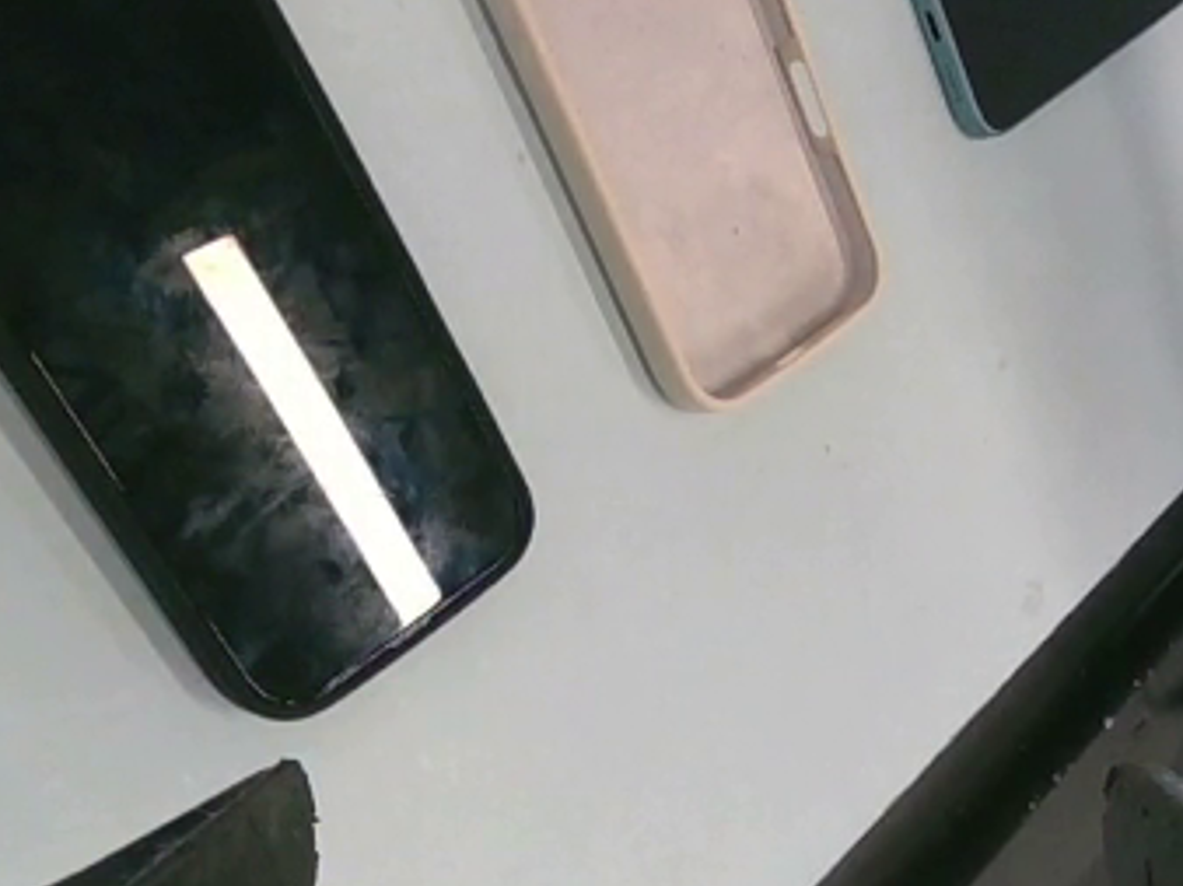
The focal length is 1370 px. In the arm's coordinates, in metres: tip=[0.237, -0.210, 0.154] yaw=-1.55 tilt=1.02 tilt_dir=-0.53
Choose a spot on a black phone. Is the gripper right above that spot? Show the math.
Black phone: pixel (33, 29)
Spot straight below the gripper: (236, 696)
Offset right in the image ≈ -0.033 m
Offset up in the image ≈ 0.113 m
Image right, in the arm's axes = (cos(yaw), sin(yaw)) = (cos(-1.55), sin(-1.55)) = (0.021, -1.000)
Image up, in the arm's axes = (-sin(yaw), cos(yaw)) = (1.000, 0.021)
Move = offset right × image right + offset up × image up = -0.033 × (0.021, -1.000) + 0.113 × (1.000, 0.021) = (0.112, 0.035) m
New position = tip + move = (0.237, -0.210) + (0.112, 0.035) = (0.349, -0.175) m
Length of the move = √(0.112² + 0.035²) = 0.117 m
Lined up (within 0.02 m)? 0.117 ≥ 0.02, so no
